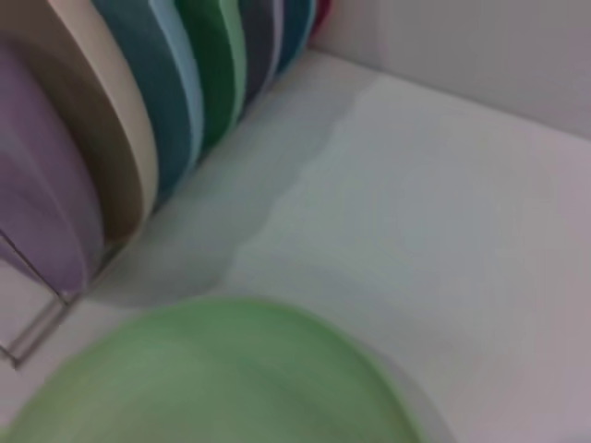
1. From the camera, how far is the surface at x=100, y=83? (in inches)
About 8.3 in from the camera.
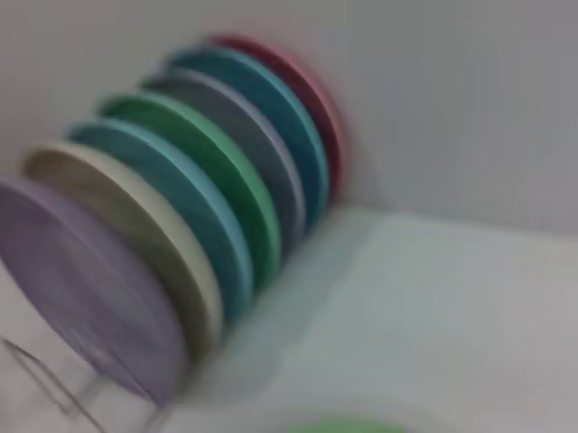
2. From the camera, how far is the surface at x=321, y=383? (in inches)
About 15.2 in from the camera.
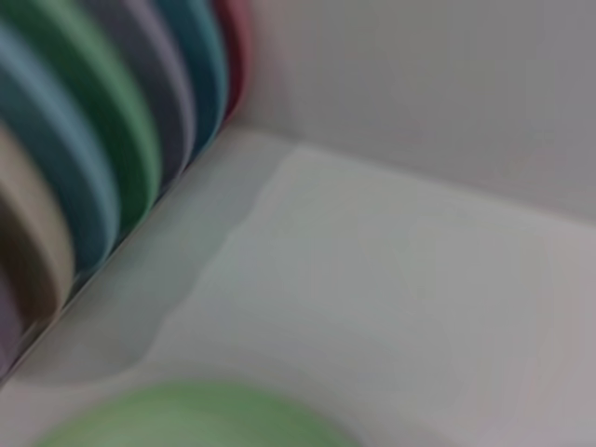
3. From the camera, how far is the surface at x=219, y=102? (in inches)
About 12.8 in from the camera.
